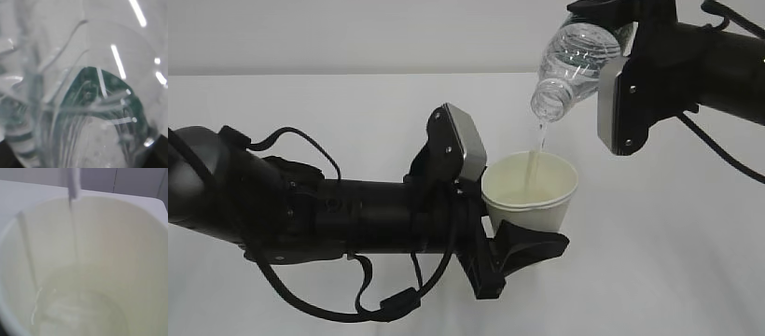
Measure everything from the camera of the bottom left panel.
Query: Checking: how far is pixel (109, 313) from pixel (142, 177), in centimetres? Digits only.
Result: 146.2
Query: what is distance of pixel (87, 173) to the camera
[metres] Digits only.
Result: 1.494
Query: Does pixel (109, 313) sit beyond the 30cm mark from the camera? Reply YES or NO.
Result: NO
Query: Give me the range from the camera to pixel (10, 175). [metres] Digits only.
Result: 0.703
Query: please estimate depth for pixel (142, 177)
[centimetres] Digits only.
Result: 143.1
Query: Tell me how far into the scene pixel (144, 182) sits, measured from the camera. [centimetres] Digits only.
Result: 145.8
